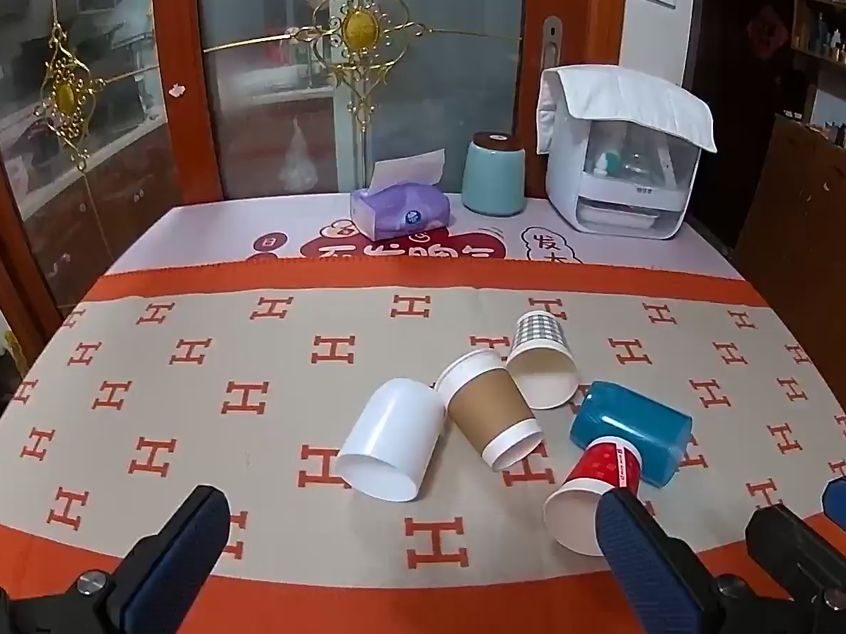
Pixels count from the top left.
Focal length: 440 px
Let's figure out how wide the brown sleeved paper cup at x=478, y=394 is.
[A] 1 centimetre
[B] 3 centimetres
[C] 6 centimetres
C

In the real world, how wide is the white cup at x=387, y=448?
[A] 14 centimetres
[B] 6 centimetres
B

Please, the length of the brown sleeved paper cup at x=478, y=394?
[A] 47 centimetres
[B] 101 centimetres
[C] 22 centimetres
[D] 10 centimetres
D

